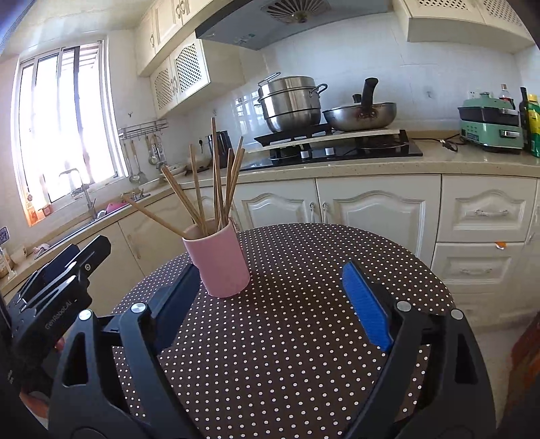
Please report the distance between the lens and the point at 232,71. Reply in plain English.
The camera is 111.7cm from the point at 232,71.

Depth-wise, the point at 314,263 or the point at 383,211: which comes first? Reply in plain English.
The point at 314,263 is nearer the lens.

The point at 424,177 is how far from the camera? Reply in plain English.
I'd estimate 45.9cm.

